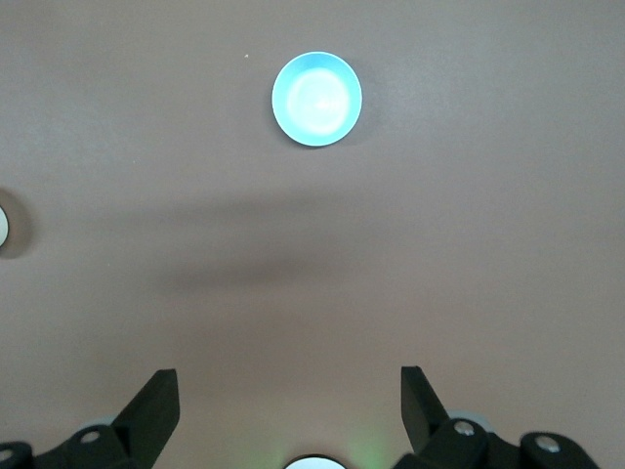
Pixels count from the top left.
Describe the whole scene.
A robot gripper's two dark fingers reach in from the bottom corners over a plain greyish surface. A round, pale object with a coloured rim sits near the top, and parts of other pale rounded objects show at the left and bottom edges. Soft shadows and a faint green glow fall on the surface.
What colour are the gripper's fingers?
Black
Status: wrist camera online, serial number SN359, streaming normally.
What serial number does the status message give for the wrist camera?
SN359
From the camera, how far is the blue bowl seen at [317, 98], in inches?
21.3 inches.
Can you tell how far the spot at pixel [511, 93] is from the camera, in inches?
20.7 inches.
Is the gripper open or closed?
Open
